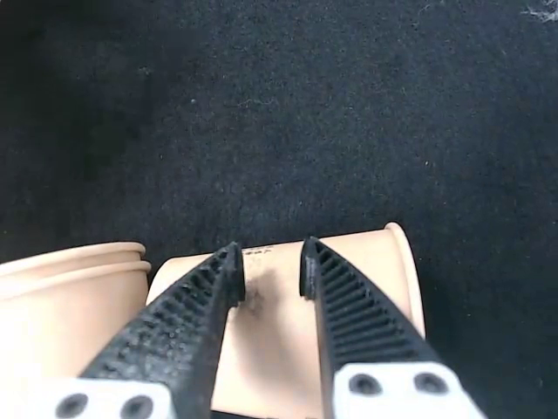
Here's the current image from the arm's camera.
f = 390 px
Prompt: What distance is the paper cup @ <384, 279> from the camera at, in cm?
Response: ~13.4 cm

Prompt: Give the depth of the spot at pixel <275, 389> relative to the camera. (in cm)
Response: ~13.7 cm

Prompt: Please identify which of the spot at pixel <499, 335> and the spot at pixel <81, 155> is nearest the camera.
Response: The spot at pixel <499, 335>

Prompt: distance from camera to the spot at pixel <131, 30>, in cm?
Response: ~24.7 cm

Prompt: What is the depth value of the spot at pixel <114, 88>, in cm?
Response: ~23.8 cm

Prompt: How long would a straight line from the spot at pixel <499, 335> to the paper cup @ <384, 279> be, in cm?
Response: ~9.3 cm

